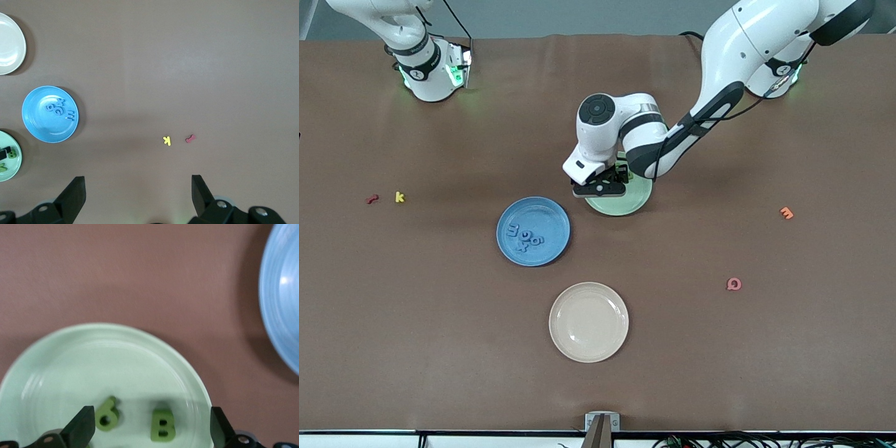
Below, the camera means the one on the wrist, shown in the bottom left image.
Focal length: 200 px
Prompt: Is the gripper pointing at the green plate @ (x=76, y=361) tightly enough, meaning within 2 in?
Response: no

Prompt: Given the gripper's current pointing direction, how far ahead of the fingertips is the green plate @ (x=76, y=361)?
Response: 1.1 in

